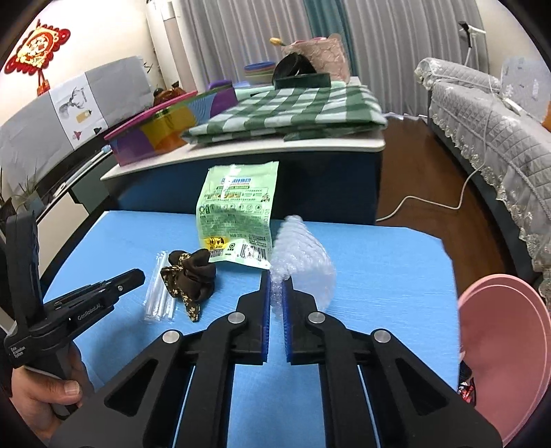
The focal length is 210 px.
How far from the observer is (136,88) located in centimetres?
114.5

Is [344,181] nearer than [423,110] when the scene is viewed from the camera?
Yes

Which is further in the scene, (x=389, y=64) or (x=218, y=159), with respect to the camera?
(x=389, y=64)

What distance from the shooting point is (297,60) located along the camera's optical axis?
0.464 metres

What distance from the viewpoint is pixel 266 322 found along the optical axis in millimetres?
80

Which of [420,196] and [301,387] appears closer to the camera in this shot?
[301,387]

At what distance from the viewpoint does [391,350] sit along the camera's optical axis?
5.6 cm

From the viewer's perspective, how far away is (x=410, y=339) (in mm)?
131

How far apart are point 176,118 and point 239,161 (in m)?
0.168

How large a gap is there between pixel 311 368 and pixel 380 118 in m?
0.236

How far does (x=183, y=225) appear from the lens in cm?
31.4

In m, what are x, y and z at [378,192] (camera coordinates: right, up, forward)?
(0.113, 0.037, 0.210)

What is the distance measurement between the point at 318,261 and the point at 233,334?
3.16 inches

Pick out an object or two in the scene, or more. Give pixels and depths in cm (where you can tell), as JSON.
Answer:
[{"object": "pink bin", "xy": [499, 345]}, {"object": "blue bench", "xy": [379, 276], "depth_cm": 18.5}]

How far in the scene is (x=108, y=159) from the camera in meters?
1.000

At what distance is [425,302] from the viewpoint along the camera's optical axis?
0.150 metres

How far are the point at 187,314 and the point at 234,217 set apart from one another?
11.6 cm

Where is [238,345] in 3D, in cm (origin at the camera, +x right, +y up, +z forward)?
(-1.3, -4.3, 6.7)
